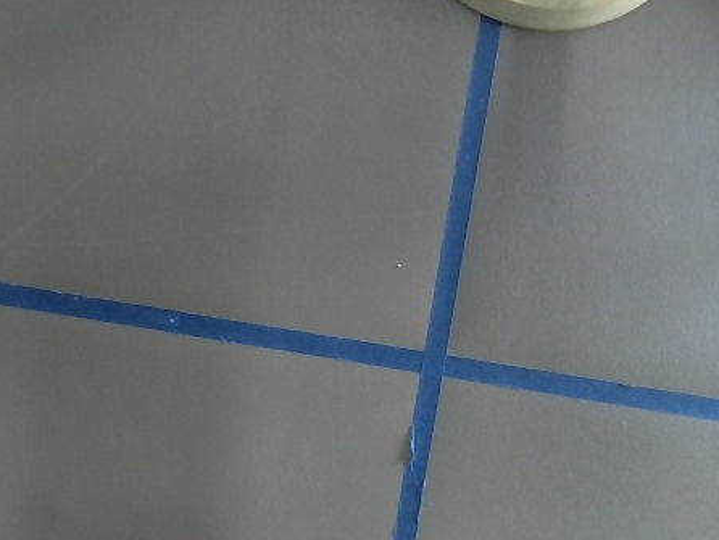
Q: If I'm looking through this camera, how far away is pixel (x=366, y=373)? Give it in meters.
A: about 0.33 meters
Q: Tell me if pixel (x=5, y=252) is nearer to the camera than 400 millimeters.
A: yep
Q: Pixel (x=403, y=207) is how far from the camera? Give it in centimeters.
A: about 34 centimeters
